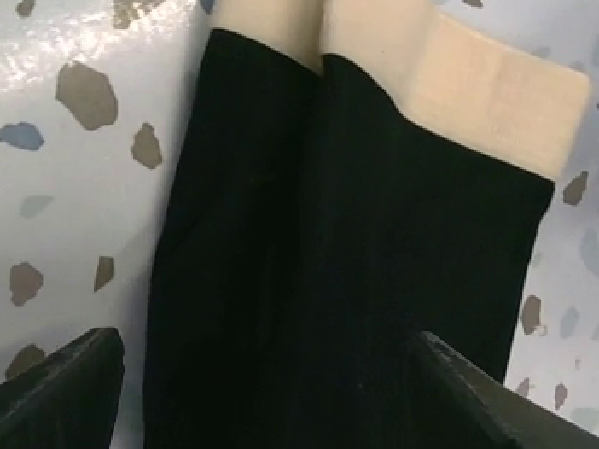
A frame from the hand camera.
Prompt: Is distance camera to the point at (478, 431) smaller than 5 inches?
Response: yes

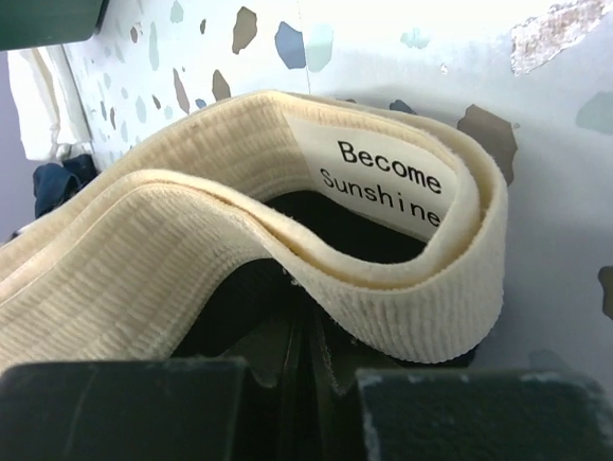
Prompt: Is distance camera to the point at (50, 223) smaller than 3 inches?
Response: no

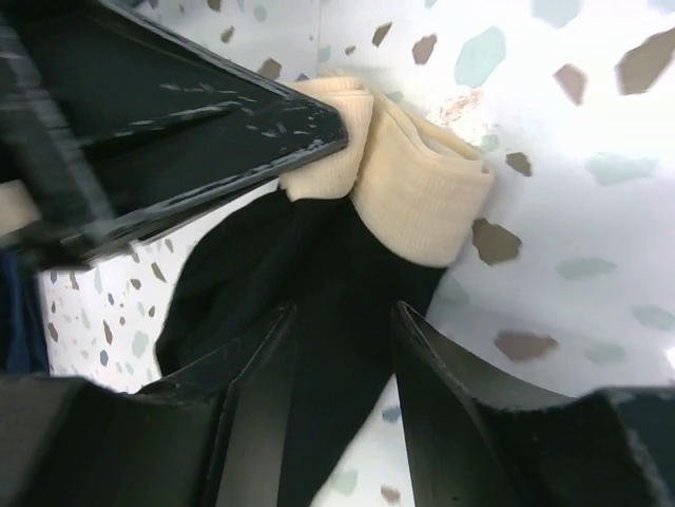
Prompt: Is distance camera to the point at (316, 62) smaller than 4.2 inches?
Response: no

